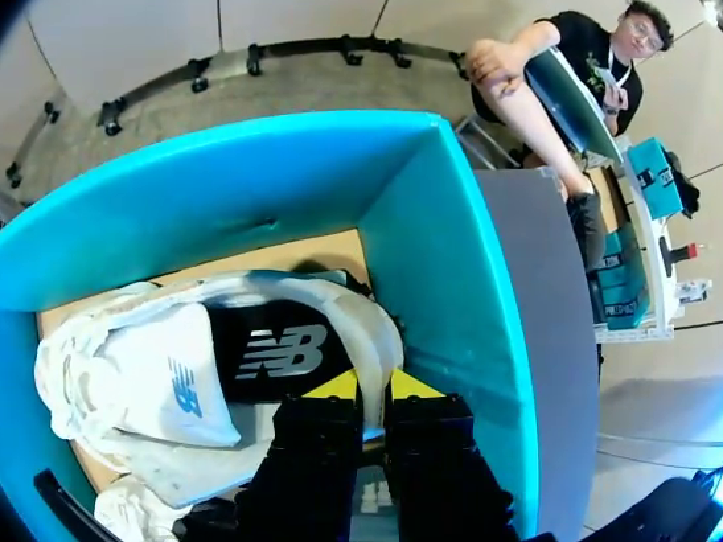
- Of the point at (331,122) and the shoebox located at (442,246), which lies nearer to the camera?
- the point at (331,122)
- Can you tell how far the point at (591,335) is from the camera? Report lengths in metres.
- 0.296 m
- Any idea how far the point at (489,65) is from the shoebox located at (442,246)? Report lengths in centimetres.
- 62.8 cm
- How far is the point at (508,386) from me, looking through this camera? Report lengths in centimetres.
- 9.2 cm
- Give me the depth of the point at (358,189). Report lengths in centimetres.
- 14.6 cm
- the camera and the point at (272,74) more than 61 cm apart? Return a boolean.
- true
